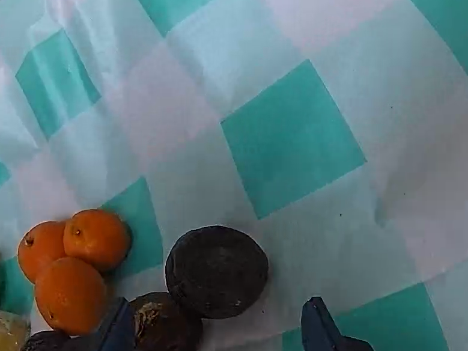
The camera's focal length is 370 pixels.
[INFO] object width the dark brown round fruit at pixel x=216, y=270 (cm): 3.9
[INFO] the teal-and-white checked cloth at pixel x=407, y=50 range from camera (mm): 131
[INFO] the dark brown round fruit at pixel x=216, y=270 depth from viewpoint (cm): 14.1
